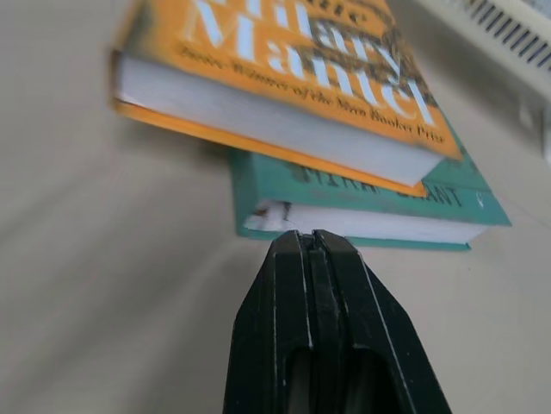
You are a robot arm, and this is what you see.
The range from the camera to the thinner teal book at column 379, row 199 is 0.180m.
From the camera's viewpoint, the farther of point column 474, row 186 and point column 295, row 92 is point column 474, row 186.
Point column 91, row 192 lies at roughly 0.145m from the camera.
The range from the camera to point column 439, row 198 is 0.205m.
